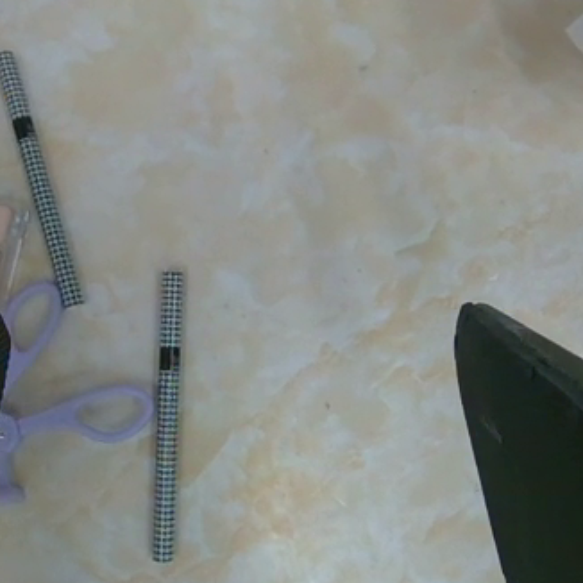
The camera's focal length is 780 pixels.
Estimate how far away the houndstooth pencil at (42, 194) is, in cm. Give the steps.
Physical size ~ 12.8 cm
Edge pixels: (3, 53), (74, 304)
Apparent size = sqrt((74 - 3)**2 + (304 - 53)**2) = 261 px
Distance = focal length * physical size / apparent size = 780 * 12.8 / 261 = 38.3 cm
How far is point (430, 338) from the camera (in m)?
0.363
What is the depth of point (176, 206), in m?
0.373
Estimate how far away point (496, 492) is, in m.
0.127
